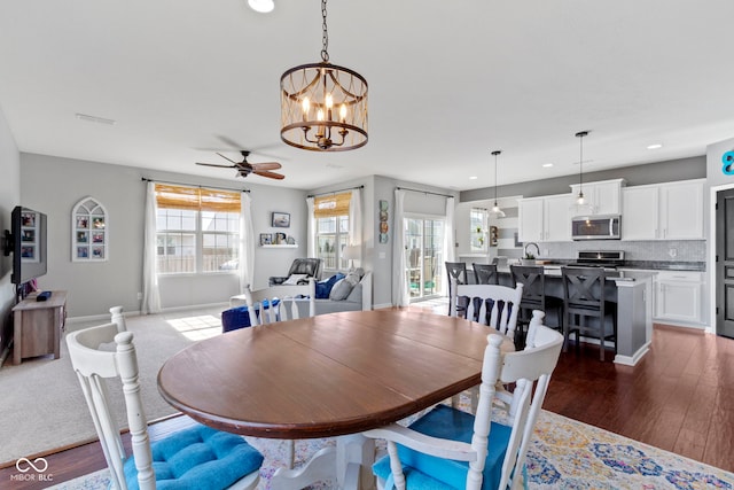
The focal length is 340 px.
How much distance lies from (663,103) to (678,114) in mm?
460

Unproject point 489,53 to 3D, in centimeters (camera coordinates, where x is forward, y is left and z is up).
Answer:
(245, -87, 136)

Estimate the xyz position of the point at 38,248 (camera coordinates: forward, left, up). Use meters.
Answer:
(4.03, 3.84, -0.04)

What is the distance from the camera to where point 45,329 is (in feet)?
12.1

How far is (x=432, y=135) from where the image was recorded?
14.0ft

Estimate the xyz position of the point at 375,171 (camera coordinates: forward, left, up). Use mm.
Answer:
(6375, -159, 1357)

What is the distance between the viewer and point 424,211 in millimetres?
7699

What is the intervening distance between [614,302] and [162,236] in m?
7.02

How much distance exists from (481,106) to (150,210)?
563cm

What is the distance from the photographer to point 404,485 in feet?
3.59

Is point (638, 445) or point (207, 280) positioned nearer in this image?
point (638, 445)

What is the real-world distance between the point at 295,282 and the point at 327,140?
491cm

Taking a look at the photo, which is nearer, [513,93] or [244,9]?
[244,9]

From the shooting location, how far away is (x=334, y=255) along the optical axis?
7699 mm

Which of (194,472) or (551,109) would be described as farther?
(551,109)

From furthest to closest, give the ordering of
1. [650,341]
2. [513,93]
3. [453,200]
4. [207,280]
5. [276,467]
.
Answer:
[453,200] > [207,280] > [650,341] > [513,93] > [276,467]

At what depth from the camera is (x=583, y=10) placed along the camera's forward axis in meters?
2.00

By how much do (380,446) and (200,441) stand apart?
3.74 ft

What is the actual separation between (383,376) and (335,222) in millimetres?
6537

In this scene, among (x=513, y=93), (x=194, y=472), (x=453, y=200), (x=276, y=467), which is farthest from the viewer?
(x=453, y=200)

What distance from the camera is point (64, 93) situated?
10.1 ft

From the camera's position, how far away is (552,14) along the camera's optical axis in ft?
6.68

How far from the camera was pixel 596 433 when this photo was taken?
2.29m
